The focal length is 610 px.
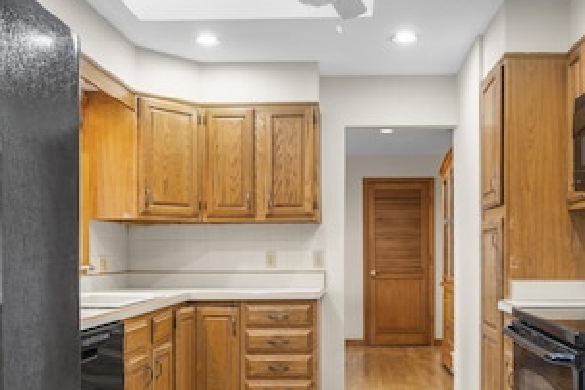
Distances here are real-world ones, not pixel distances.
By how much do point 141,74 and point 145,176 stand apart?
64 cm

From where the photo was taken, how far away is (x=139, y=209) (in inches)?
152

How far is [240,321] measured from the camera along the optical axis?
3.65 m

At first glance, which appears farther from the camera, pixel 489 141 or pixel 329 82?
pixel 329 82

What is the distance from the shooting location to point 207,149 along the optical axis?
4.18 metres

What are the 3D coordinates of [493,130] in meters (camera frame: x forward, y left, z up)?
(3.14, -1.04, 0.33)

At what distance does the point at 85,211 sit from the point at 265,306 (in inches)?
47.7

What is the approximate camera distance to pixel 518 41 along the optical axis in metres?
3.03

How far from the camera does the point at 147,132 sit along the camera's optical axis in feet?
13.0

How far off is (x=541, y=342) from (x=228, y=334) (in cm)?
207

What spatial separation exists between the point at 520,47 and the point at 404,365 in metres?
3.98

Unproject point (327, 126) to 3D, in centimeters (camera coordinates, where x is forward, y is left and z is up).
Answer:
(445, -26, 48)

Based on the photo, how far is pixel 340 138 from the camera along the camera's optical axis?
4434 millimetres

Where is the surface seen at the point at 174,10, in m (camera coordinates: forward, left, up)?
(3.51, 0.62, 0.97)

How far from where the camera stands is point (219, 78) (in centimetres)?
427

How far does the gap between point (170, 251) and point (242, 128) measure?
0.99 m

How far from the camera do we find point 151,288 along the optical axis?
4282 millimetres

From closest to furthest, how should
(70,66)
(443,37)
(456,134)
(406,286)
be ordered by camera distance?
(70,66) < (443,37) < (456,134) < (406,286)

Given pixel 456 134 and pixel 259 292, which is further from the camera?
pixel 456 134

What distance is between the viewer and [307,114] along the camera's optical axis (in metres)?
4.14

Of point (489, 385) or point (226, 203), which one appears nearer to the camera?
point (489, 385)

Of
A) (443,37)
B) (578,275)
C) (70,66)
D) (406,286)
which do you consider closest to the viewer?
(70,66)

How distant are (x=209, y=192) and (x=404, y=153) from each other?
12.9 feet
